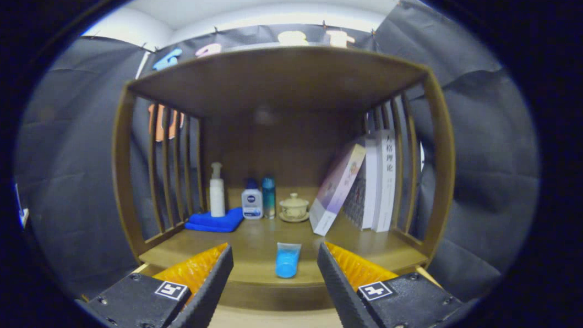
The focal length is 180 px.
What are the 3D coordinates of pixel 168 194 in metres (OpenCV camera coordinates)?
(-0.290, 0.078, 0.341)

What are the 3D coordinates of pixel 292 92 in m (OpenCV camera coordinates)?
(0.004, -0.191, 0.384)

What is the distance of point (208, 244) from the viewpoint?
0.303 metres

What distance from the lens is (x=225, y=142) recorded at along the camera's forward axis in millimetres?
539

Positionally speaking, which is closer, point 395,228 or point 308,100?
point 395,228

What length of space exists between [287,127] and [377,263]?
48.1 centimetres

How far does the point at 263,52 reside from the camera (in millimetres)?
214

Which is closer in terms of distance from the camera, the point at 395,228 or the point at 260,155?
the point at 395,228

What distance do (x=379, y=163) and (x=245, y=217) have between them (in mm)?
402

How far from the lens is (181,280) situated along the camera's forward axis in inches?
2.62

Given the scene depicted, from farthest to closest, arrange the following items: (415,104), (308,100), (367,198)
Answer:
(415,104) > (308,100) > (367,198)

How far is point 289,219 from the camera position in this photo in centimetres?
45.8

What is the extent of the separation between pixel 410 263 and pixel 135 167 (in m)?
1.293

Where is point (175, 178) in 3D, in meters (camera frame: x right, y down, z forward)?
(-0.296, 0.038, 0.382)

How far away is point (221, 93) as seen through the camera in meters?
0.352

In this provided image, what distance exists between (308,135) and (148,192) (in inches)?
39.50

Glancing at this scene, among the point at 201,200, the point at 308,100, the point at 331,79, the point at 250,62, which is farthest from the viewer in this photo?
the point at 201,200

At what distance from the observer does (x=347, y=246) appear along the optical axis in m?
0.298

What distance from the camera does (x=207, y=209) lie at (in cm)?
52.7

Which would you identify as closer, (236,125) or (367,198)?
(367,198)

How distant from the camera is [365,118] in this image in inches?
20.05

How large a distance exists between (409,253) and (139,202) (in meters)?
1.269

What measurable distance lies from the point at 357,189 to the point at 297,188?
0.188 meters
